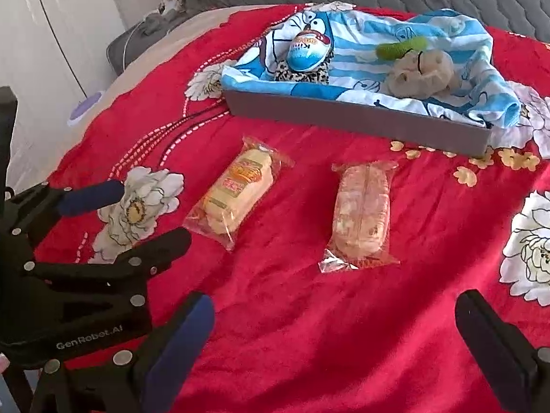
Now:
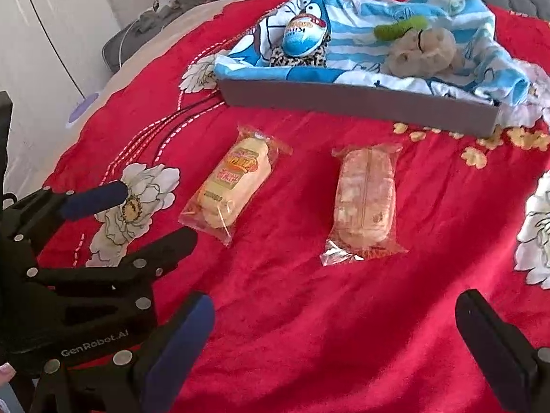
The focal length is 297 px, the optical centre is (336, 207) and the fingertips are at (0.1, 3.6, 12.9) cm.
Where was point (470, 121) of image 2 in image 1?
[463, 142]
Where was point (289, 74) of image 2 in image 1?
[293, 89]
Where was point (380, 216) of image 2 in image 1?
[375, 228]
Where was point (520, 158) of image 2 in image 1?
[509, 177]
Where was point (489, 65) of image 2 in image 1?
[484, 89]
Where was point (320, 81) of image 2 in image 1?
[323, 98]
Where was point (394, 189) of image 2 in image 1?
[389, 204]
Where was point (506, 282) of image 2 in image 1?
[491, 293]
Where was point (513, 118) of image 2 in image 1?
[504, 139]
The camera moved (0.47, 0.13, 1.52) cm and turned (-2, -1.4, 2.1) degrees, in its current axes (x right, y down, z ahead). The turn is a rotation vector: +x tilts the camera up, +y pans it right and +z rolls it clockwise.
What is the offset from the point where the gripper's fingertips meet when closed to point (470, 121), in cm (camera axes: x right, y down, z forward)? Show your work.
In image 1: (463, 142)
Lens distortion: too large to triangulate
Depth ≈ 23.1 cm
Right of the camera ≈ 11.6 cm
Down from the camera ≈ -7.4 cm
From the fingertips = (right, down, depth) - fingertips = (11.6, -7.4, 23.1) - (0.1, 3.6, 12.9) = (11.5, -11.0, 10.2) cm
Would the fingertips close on that exact spot? no
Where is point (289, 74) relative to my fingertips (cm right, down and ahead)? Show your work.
In image 1: (293, 89)
Lens distortion: too large to triangulate
Depth ≈ 26.3 cm
Right of the camera ≈ -4.5 cm
Down from the camera ≈ -12.8 cm
From the fingertips = (right, down, depth) - fingertips = (-4.5, -12.8, 26.3) - (0.1, 3.6, 12.9) = (-4.6, -16.4, 13.4) cm
Would the fingertips close on that exact spot? no
